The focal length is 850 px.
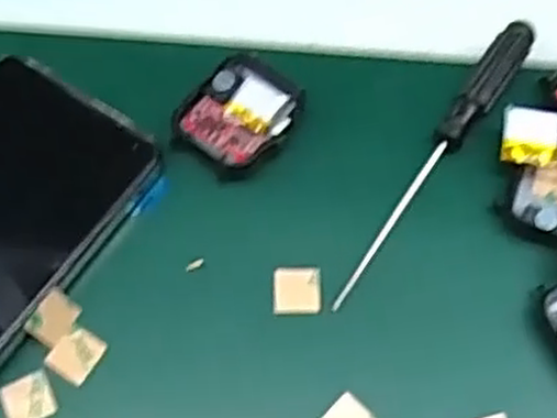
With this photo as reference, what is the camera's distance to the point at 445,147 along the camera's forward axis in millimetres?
314

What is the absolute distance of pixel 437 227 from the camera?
30.4 centimetres

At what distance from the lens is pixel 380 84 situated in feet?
1.066

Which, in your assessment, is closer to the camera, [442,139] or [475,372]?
[475,372]

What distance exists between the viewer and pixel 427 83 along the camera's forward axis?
324 millimetres

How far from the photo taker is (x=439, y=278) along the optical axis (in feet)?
0.972

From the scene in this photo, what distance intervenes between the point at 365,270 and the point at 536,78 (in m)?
0.103

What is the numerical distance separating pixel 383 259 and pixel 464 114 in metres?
0.061

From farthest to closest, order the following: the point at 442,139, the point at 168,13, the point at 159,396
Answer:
the point at 168,13, the point at 442,139, the point at 159,396

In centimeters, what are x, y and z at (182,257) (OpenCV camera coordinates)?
(-3.3, 1.7, 29.7)

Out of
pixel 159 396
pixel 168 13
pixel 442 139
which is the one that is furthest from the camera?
pixel 168 13

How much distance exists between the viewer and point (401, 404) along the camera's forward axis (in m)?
0.280

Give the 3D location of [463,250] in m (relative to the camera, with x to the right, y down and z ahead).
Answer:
(0.065, 0.014, 0.300)

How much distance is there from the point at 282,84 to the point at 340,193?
48 millimetres

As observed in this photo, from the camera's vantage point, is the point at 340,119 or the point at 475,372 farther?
the point at 340,119

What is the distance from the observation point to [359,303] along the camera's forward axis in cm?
29.4

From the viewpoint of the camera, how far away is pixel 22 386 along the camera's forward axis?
0.282 meters

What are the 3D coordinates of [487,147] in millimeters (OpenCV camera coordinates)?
(77, -22, 313)

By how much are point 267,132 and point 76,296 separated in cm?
8.9

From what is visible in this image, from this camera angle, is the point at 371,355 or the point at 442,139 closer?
the point at 371,355

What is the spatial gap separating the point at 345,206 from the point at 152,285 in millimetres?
75

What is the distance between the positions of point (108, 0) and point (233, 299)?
0.458ft

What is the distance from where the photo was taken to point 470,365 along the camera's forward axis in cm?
28.4
